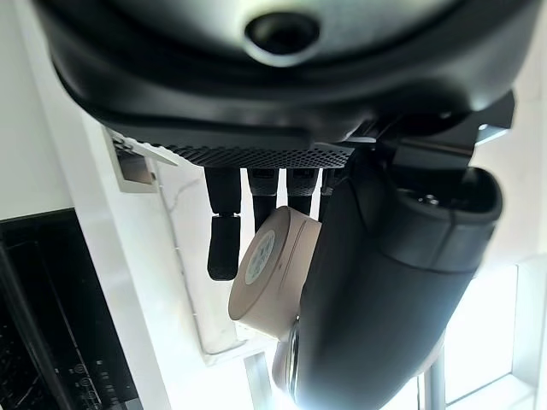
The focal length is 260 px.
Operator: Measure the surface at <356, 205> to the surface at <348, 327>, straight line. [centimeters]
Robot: 3.2 cm
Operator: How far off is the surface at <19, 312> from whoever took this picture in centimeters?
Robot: 35.4 cm
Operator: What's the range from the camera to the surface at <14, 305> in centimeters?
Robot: 35.1 cm
